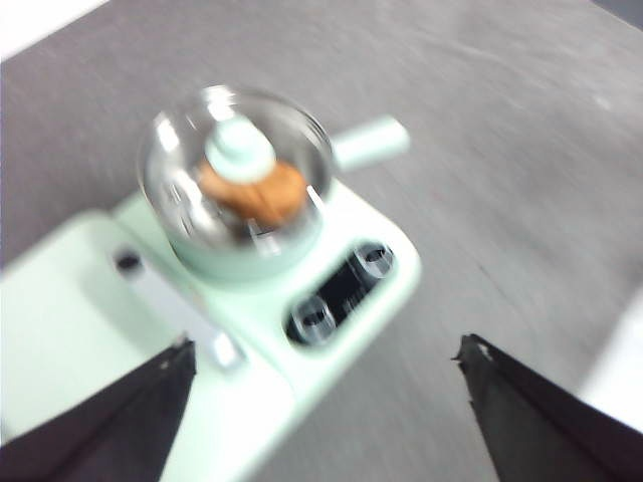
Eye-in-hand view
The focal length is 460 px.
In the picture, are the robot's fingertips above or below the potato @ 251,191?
The robot's fingertips appear below the potato @ 251,191 in the picture.
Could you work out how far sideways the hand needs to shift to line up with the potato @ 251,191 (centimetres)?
About 6.2 centimetres left.
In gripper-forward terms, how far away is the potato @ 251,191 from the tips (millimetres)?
Approximately 245 millimetres.
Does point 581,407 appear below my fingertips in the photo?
Yes.
